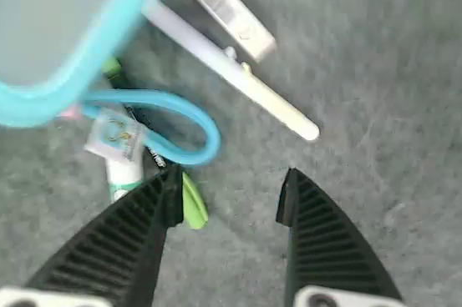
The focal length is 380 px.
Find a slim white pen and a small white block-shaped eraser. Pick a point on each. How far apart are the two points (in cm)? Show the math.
Slim white pen: at (234, 74), depth ~ 23.0 cm
Small white block-shaped eraser: at (229, 10), depth ~ 22.4 cm
Difference in the image plane ~ 3.8 cm
Depth difference = 23.0 - 22.4 = 0.6 cm
Straight-line distance = sqrt(difference in the image plane**2 + depth difference**2) = sqrt(3.8**2 + 0.6**2) = 3.8 cm
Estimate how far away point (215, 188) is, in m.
0.251
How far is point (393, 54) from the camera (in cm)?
23.8
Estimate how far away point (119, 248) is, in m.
0.093
